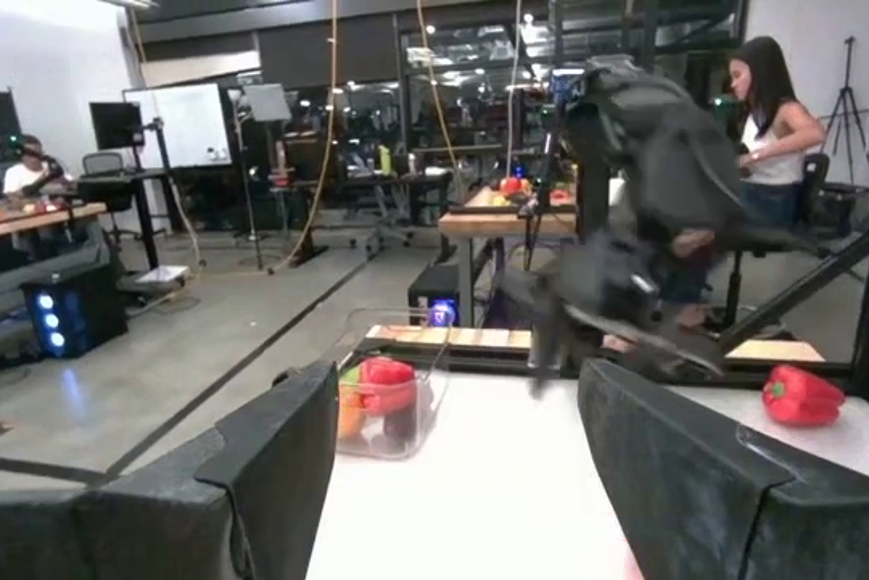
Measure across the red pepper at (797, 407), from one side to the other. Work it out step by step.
Real span ≈ 6.7 cm
Opposite edges: (790, 425), (812, 375)
Span in pixels = √((812 − 790)² + (425 − 375)²) = 55 px
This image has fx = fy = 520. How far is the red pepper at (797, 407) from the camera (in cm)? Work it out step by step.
Distance = focal length × real span ÷ span in pixels = 520 × 6.7 ÷ 55 = 63.3 cm
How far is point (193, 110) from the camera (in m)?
4.390
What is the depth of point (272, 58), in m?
4.742
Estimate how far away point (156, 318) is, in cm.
369.5
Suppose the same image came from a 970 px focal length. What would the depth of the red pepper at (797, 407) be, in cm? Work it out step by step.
Distance = focal length × real span ÷ span in pixels = 970 × 6.7 ÷ 55 = 118.2 cm
